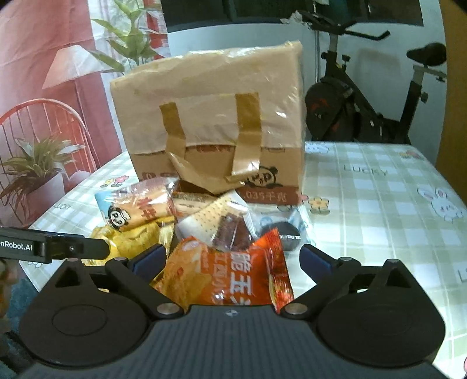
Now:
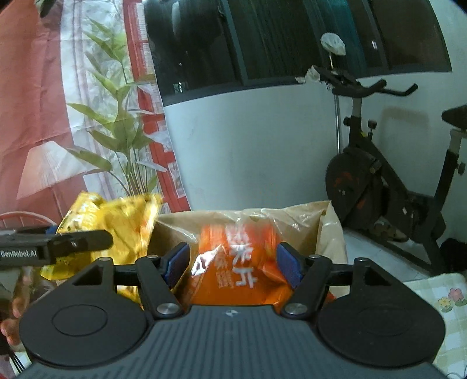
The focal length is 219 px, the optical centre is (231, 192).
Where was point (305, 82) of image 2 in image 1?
[288, 23]
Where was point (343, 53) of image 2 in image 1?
[327, 3]
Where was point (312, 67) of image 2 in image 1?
[296, 11]
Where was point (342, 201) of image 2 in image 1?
[318, 125]
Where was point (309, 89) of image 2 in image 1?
[292, 29]
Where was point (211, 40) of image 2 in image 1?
out of view
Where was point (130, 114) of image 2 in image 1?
[141, 31]
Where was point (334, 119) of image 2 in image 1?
[313, 55]
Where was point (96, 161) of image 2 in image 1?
[111, 63]
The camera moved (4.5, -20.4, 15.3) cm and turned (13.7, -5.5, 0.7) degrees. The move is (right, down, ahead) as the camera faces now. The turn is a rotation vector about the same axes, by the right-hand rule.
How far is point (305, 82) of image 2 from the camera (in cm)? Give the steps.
Same point in image 1: (288, 23)
Lens distortion: too large to triangulate
Depth by eye ≈ 130.0 cm
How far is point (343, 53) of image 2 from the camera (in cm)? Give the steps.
Same point in image 1: (327, 3)
Lens distortion: too large to triangulate
Depth by eye ≈ 114.9 cm
